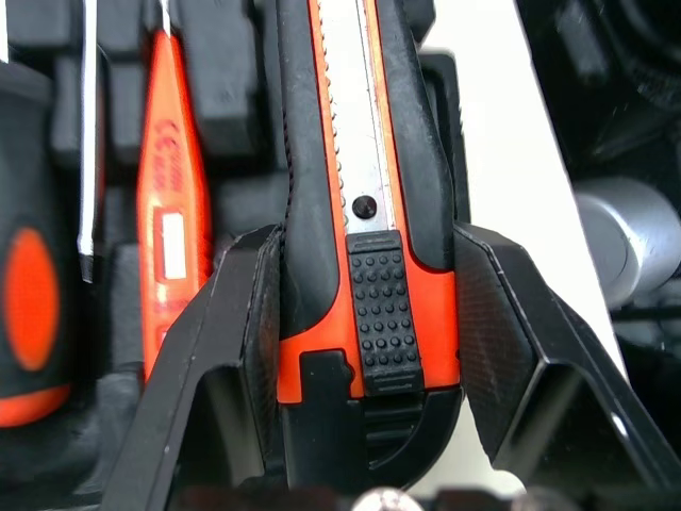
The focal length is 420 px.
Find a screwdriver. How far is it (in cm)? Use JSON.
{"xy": [173, 213], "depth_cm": 10.5}
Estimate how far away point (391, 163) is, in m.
0.099
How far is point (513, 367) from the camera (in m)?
0.065
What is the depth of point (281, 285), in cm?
9.3
